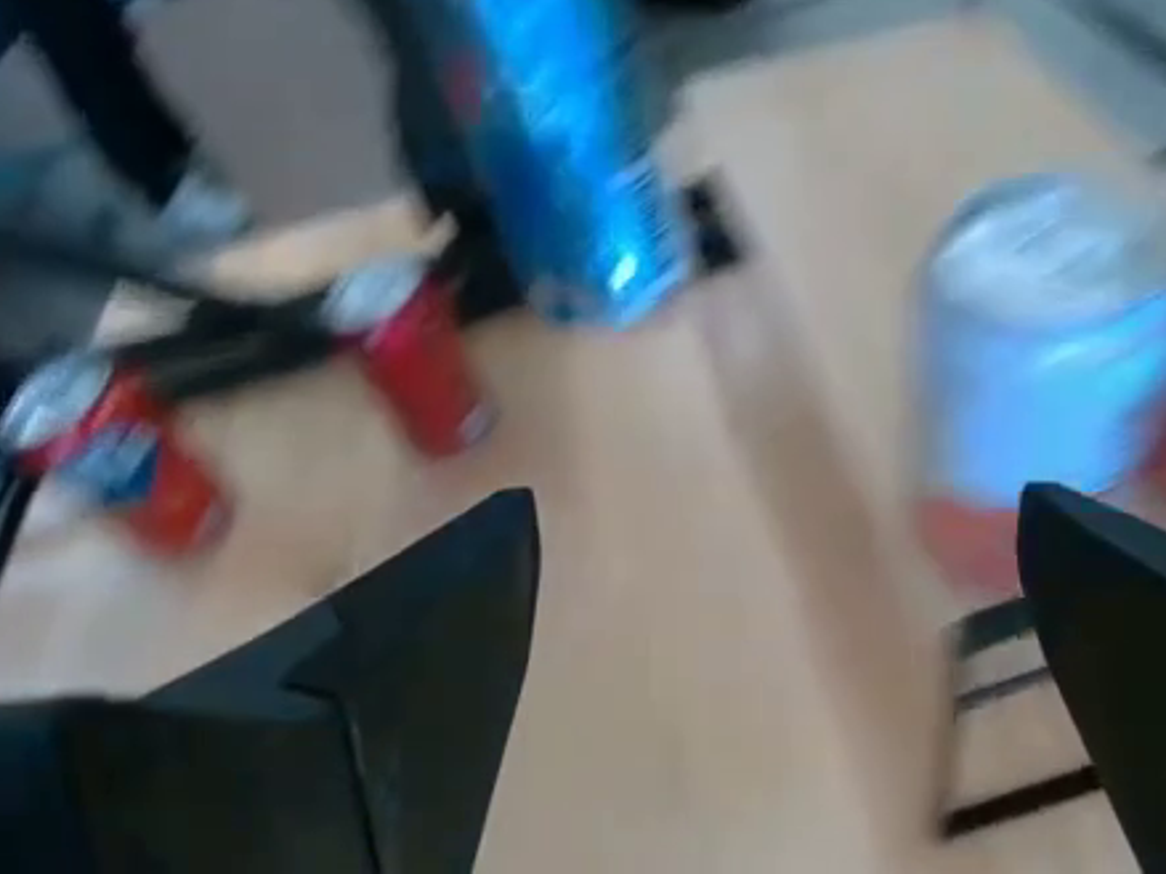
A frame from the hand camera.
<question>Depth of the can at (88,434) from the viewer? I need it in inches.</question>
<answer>About 17.7 in.</answer>
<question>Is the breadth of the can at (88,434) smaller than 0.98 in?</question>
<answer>No.</answer>
